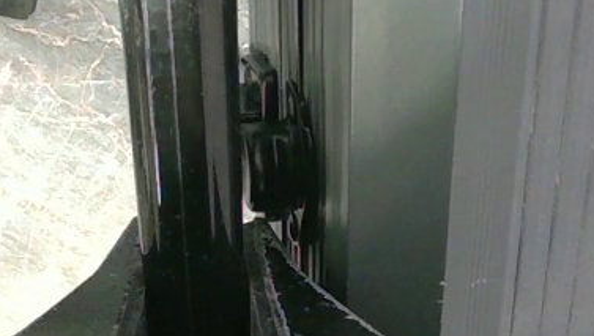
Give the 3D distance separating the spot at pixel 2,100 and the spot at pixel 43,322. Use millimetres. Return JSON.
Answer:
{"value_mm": 164}
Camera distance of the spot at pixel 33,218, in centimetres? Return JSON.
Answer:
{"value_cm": 24.4}
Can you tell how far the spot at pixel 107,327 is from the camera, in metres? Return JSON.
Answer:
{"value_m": 0.084}
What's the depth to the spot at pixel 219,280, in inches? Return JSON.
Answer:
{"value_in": 3.9}
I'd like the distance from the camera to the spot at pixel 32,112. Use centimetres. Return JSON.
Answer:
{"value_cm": 22.9}
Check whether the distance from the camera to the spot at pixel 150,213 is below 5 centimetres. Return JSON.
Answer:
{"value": false}
